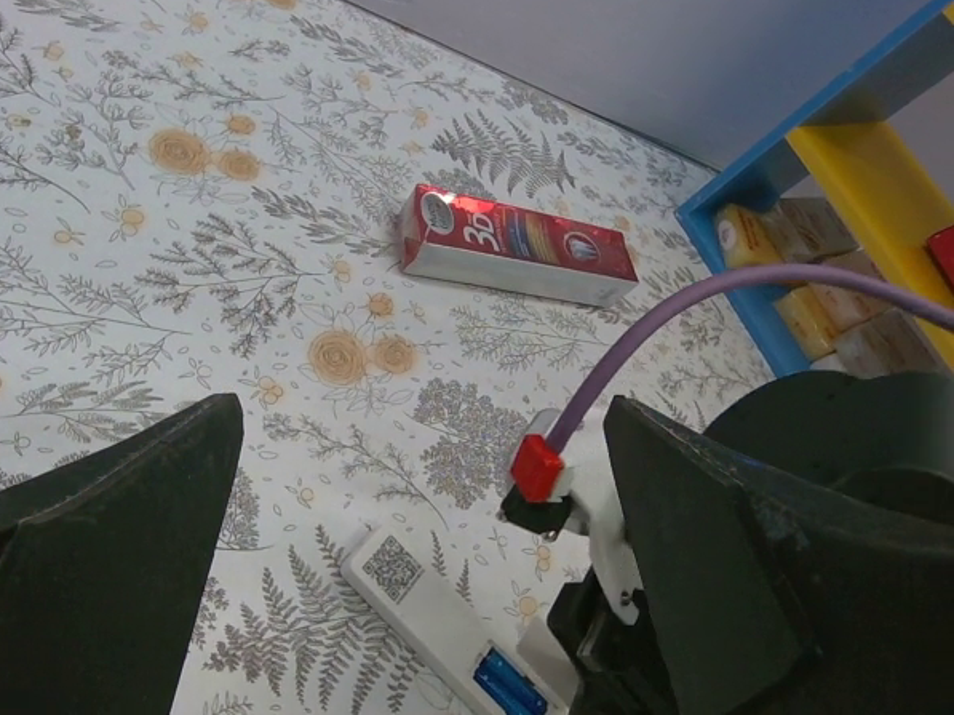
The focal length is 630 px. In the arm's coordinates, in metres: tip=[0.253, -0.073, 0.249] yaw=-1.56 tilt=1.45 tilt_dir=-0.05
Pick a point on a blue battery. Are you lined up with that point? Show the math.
Blue battery: pixel (497, 675)
Where the gripper would land if lowered vertically: (228, 578)
Offset right in the picture ≈ 0.149 m
Offset up in the picture ≈ -0.042 m
Picture right, in the arm's axes = (cos(yaw), sin(yaw)) = (cos(-1.56), sin(-1.56)) = (0.011, -1.000)
Picture up, in the arm's axes = (-sin(yaw), cos(yaw)) = (1.000, 0.011)
Move = offset right * picture right + offset up * picture up = 0.149 * (0.011, -1.000) + (-0.042) * (1.000, 0.011) = (-0.040, -0.149) m
Goal = tip + move = (0.253, -0.073) + (-0.040, -0.149) = (0.213, -0.222) m
Distance to move = sqrt((-0.040)^2 + (-0.149)^2) = 0.154 m
Lined up (within 0.02 m)? 0.154 >= 0.02, so no
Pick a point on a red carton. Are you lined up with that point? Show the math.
Red carton: pixel (462, 239)
Where the gripper would land if lowered vertically: (228, 578)
Offset right in the picture ≈ 0.120 m
Offset up in the picture ≈ 0.240 m
Picture right, in the arm's axes = (cos(yaw), sin(yaw)) = (cos(-1.56), sin(-1.56)) = (0.011, -1.000)
Picture up, in the arm's axes = (-sin(yaw), cos(yaw)) = (1.000, 0.011)
Move = offset right * picture right + offset up * picture up = 0.120 * (0.011, -1.000) + 0.240 * (1.000, 0.011) = (0.241, -0.117) m
Goal = tip + move = (0.253, -0.073) + (0.241, -0.117) = (0.494, -0.190) m
Distance to move = sqrt(0.241^2 + (-0.117)^2) = 0.268 m
Lined up (within 0.02 m)? 0.268 >= 0.02, so no
